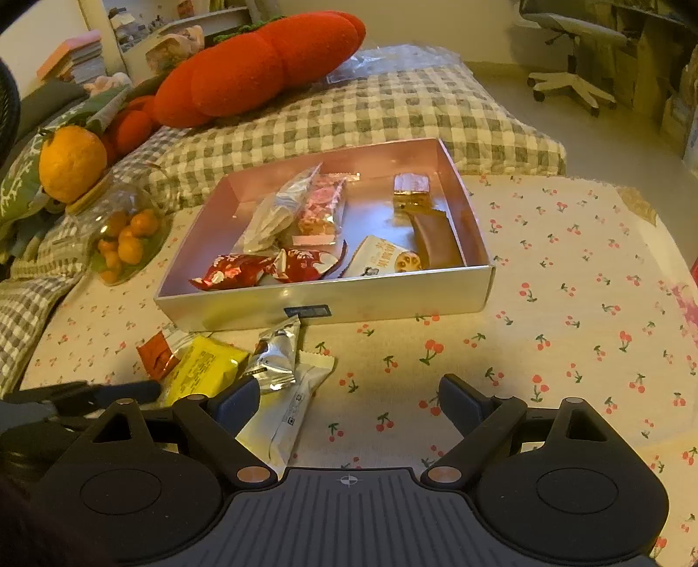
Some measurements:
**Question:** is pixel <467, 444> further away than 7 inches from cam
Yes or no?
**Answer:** No

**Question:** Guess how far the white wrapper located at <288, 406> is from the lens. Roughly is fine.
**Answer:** Approximately 7 inches

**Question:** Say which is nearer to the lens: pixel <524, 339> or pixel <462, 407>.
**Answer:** Pixel <462, 407>

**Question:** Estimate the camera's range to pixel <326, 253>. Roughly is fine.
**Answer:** Approximately 10 inches

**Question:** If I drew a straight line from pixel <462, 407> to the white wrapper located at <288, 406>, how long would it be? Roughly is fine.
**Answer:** Approximately 5 inches

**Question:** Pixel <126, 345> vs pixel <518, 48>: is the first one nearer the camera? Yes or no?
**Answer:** Yes

